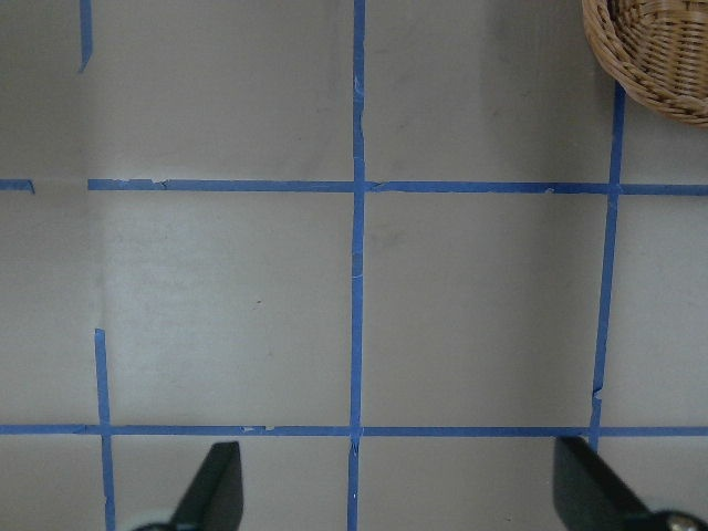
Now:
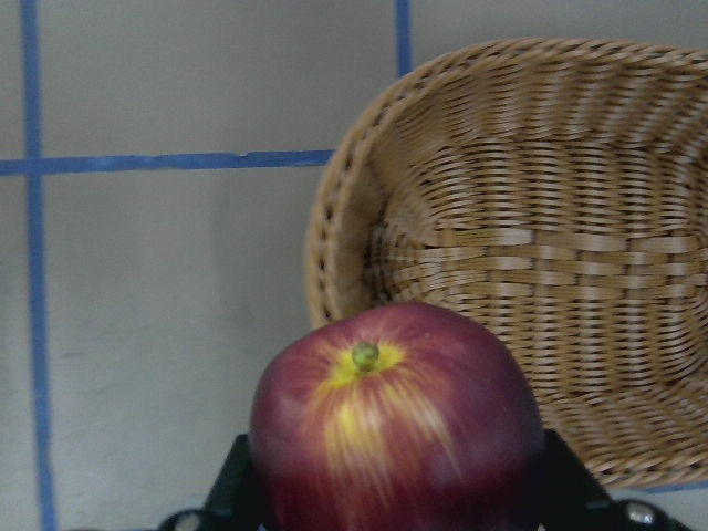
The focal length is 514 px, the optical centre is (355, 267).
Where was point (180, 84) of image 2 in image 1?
out of view
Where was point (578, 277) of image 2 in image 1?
out of view
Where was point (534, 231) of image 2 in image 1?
out of view
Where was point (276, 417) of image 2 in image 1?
moved
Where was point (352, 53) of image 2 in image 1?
out of view
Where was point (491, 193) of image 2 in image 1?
out of view
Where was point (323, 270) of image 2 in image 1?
out of view
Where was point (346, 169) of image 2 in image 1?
out of view
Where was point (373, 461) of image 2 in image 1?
out of view
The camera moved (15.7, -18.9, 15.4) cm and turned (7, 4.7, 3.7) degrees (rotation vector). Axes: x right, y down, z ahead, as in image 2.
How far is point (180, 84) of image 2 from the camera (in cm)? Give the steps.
In image 1: out of view, so can't triangulate
Depth by eye: about 32.2 cm
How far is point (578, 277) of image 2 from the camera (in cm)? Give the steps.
In image 1: out of view, so can't triangulate
Depth by eye: about 33.4 cm
